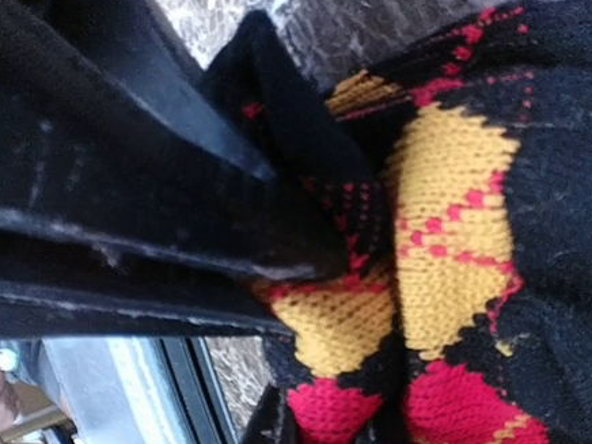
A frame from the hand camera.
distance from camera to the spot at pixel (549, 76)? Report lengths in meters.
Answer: 0.049m from the camera.
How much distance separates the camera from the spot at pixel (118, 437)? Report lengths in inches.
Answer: The spot at pixel (118, 437) sits about 12.7in away.
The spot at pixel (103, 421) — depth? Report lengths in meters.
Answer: Roughly 0.356m.
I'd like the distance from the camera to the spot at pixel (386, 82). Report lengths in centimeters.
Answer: The depth is 6.8cm.
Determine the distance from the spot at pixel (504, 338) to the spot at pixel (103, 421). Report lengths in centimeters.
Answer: I'd say 39.0cm.
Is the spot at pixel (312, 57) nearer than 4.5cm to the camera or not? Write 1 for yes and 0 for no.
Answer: 0
